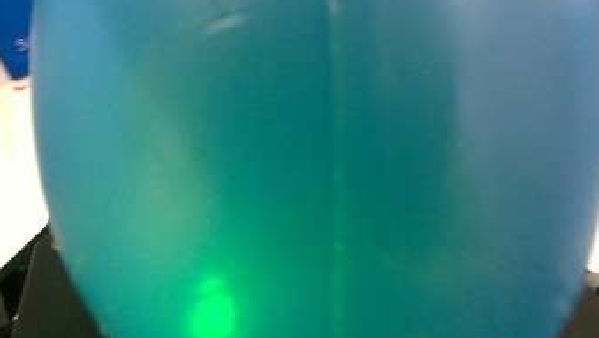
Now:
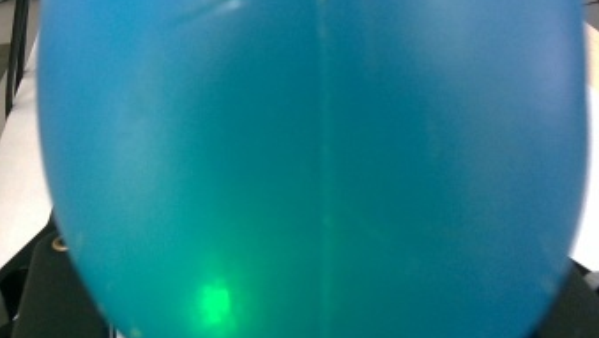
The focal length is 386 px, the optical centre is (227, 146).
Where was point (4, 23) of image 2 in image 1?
out of view
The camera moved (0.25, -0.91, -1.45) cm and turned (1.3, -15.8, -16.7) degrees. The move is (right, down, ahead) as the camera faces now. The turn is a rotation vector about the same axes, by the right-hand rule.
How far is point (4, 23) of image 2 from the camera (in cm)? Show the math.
Same point in image 1: out of view, so can't triangulate
Estimated depth ~ 171.8 cm
